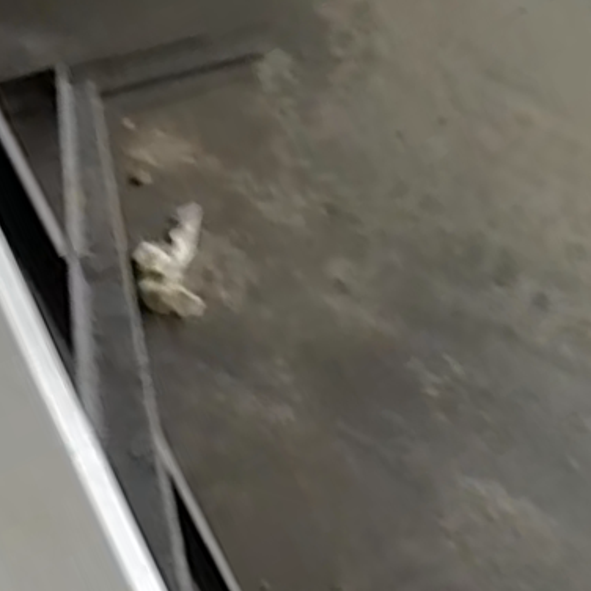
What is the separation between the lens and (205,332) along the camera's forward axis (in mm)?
1289

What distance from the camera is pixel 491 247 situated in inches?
52.61

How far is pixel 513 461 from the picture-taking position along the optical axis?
126.8 centimetres

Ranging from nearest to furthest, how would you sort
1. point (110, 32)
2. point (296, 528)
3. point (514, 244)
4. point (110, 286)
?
point (110, 286), point (296, 528), point (514, 244), point (110, 32)

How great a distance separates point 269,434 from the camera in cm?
124.4

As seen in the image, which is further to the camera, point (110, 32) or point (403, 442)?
point (110, 32)

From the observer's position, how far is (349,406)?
4.142 ft

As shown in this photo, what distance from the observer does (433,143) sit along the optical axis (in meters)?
1.37

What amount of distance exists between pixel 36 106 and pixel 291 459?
63.4cm

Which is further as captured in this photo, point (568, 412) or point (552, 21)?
point (552, 21)

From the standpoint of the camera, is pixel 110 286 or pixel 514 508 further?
pixel 514 508

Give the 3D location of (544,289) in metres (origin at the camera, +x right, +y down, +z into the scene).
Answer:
(0.357, -0.008, 1.324)

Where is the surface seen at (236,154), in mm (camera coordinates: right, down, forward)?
(-89, -213, 1383)

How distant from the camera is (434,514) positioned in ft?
4.07

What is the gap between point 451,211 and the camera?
1.35 m

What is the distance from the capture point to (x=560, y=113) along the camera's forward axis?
1402 millimetres

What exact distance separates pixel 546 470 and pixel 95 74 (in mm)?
855

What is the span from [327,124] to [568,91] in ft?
1.24

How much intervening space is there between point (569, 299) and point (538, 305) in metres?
0.05

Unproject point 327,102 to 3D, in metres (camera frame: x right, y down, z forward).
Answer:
(0.049, -0.292, 1.383)

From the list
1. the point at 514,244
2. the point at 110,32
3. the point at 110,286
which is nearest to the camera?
the point at 110,286

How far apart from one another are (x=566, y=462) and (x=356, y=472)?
28.9 cm

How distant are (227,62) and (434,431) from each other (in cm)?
62.2
